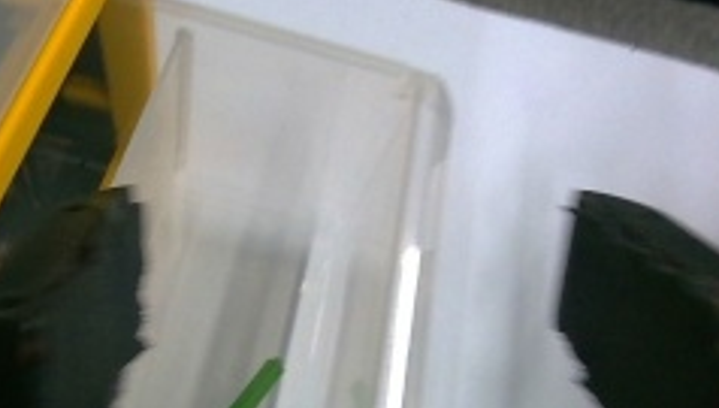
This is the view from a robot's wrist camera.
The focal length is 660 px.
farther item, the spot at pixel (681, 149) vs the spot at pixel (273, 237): the spot at pixel (681, 149)
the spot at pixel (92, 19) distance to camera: 6 in
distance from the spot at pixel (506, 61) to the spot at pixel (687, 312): 11 in
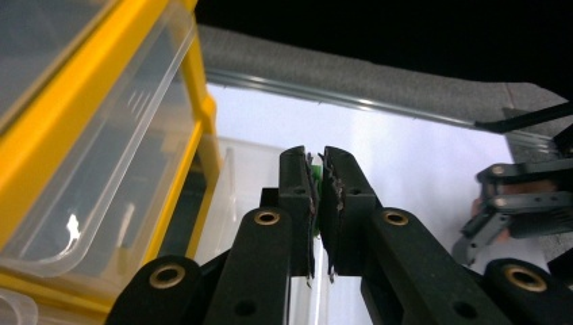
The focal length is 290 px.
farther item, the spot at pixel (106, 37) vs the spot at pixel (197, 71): the spot at pixel (197, 71)
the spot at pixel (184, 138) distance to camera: 7 in
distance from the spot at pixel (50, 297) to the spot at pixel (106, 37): 3 in
